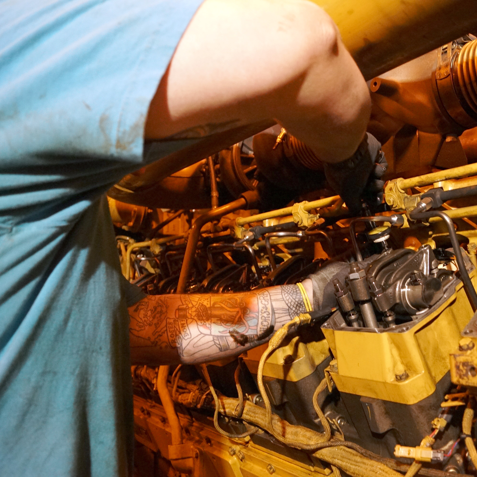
[request] Estimate the camera's range to the gray work glove at pixel x=360, y=175.
[reply] Estimated at 0.764 m.
[request] Would you say the gray work glove at pixel x=360, y=175 is wider than 0.06 m?
[reply] Yep
